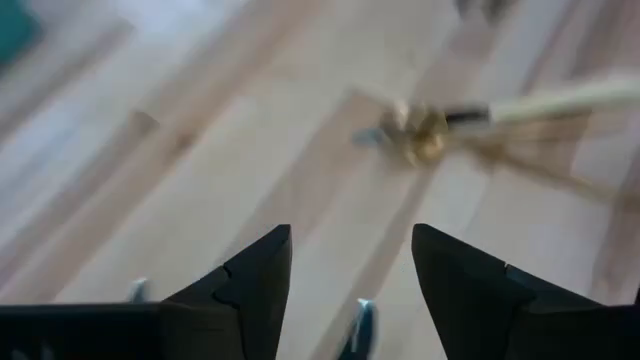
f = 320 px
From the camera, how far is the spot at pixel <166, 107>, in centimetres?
31.4
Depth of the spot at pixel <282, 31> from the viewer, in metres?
0.348
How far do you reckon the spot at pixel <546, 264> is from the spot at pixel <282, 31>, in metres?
0.319
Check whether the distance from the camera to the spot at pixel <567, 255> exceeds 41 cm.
No
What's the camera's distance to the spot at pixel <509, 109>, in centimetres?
26.8
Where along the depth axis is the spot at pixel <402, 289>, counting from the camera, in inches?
8.3
